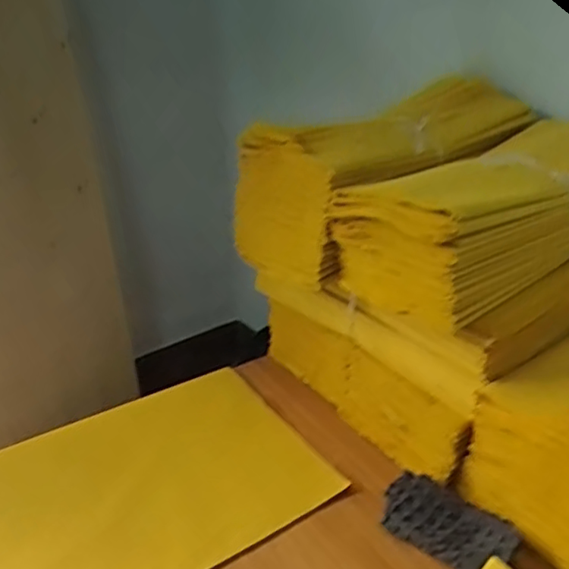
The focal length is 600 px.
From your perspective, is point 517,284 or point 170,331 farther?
point 170,331

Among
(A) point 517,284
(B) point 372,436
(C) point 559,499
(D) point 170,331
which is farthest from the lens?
(D) point 170,331

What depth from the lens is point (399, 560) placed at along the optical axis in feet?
1.543

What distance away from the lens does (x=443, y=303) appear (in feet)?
1.543

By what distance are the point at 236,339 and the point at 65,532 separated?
90.0cm

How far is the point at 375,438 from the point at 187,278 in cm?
81.8

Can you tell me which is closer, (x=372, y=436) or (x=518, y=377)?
(x=518, y=377)

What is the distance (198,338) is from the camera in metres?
1.358

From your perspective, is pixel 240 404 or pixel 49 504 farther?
pixel 240 404

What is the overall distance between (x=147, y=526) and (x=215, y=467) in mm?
85

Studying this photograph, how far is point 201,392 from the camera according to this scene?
0.651 m

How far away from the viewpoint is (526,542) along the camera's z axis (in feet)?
1.601

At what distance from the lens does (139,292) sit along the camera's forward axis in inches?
51.95

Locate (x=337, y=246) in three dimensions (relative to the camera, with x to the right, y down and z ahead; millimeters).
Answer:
(49, -34, 549)

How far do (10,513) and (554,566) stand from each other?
45.5 cm

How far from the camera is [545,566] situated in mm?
472

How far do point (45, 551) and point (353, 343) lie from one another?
0.329m

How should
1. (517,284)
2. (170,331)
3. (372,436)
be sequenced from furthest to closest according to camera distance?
1. (170,331)
2. (372,436)
3. (517,284)

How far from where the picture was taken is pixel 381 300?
53.1 centimetres

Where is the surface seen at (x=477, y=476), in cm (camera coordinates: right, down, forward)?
(16.6, 16.5, 51.1)

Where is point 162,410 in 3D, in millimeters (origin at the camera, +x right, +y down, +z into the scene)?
(-128, 133, 625)

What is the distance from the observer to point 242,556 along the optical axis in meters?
0.481

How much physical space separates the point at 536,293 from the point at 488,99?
31.0cm
